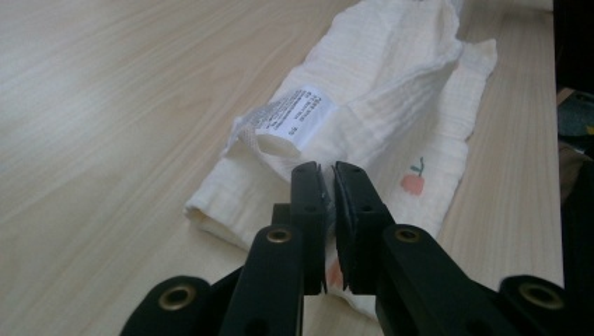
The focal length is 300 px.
- the surface at (x=534, y=74) compared to the surface at (x=25, y=93), nearer: surface at (x=25, y=93)
- measured depth of the surface at (x=212, y=174) (inches): 6.6
- distance the surface at (x=25, y=93) to the surface at (x=243, y=17) (inches): 7.3
- farther from viewpoint the surface at (x=243, y=17) vs the surface at (x=541, y=108): surface at (x=243, y=17)
